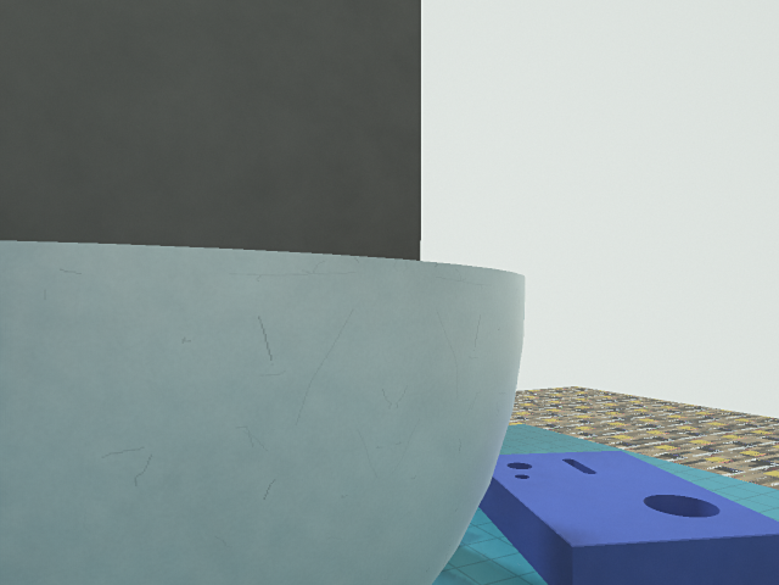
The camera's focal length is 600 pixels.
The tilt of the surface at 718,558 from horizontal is 90°.
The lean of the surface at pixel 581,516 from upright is 90°.
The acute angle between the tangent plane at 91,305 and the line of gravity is 2°.
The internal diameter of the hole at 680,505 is 3.5cm.
